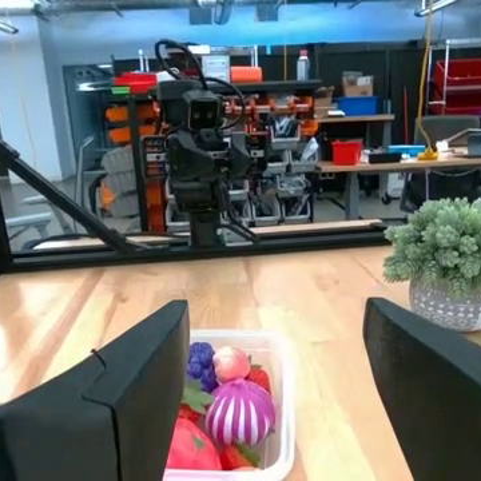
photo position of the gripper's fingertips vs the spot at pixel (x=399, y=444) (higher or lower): higher
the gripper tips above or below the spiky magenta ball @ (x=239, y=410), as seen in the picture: above
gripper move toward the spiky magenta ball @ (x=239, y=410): 0.7 centimetres to the left, 16.6 centimetres down, 15.2 centimetres forward
